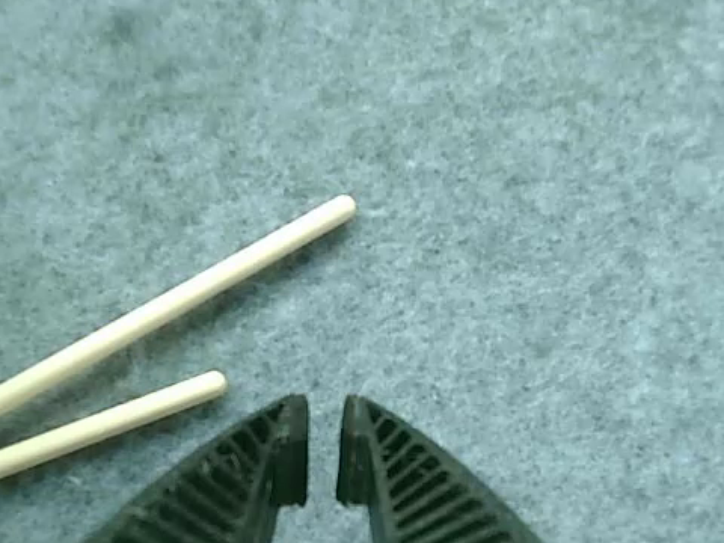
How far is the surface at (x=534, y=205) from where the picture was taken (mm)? approx. 232 mm
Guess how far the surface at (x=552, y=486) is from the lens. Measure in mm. approx. 216 mm
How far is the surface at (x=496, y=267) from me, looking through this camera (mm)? approx. 227 mm
